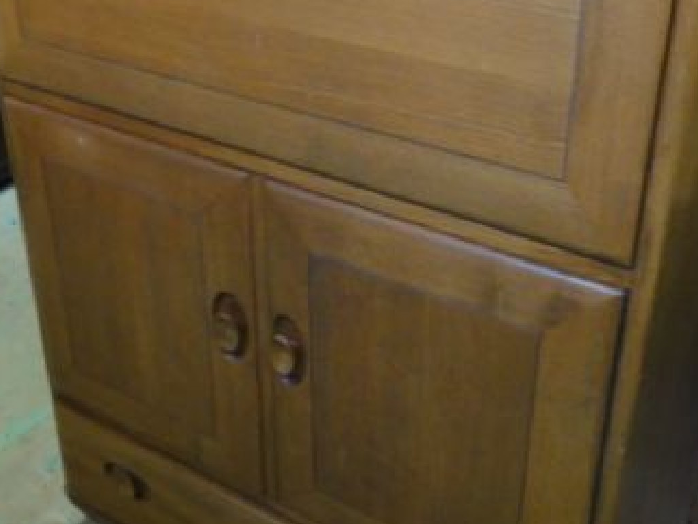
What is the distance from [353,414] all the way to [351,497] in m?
0.11

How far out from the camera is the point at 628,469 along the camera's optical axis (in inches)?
35.1

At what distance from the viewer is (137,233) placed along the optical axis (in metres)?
1.07

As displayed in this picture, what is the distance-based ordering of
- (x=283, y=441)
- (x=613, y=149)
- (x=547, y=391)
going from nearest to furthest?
(x=613, y=149)
(x=547, y=391)
(x=283, y=441)

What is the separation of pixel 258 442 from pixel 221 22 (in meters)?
0.48

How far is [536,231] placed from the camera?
0.78 metres

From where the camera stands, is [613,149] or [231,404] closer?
[613,149]

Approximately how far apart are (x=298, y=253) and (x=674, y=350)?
37cm

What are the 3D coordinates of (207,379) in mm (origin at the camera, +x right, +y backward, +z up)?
(-161, -1114, -132)

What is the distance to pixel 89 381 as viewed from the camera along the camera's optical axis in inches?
49.7

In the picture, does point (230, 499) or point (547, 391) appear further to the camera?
point (230, 499)

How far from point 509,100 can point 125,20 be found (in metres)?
0.41

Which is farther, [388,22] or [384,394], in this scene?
[384,394]

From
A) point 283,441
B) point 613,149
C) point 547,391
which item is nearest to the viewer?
point 613,149

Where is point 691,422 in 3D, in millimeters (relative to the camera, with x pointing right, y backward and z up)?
(406, -1172, -189)

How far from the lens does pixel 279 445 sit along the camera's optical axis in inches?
43.0

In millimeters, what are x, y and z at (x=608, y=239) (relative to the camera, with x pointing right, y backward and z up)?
(199, -751, 18)

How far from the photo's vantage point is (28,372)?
1.81m

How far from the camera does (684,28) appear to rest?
0.65 m

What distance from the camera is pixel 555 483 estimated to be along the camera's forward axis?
89 centimetres

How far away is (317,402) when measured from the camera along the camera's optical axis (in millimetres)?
1025

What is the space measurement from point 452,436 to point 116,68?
494 millimetres

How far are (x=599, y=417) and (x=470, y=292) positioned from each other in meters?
0.15
